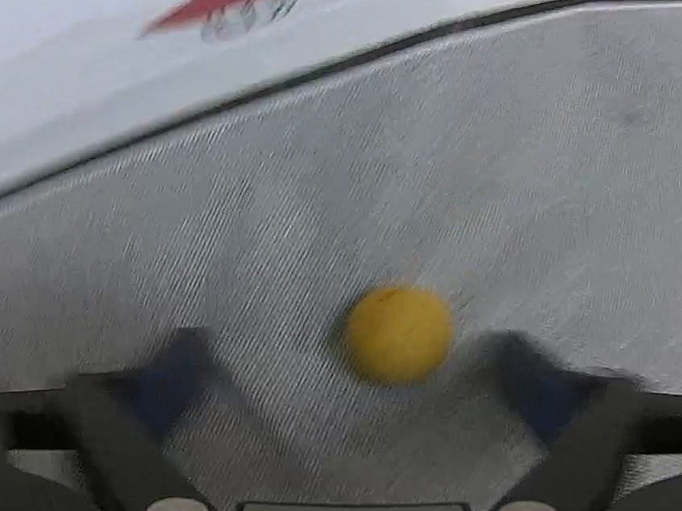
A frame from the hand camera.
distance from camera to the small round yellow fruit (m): 0.14
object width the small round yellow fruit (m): 0.03
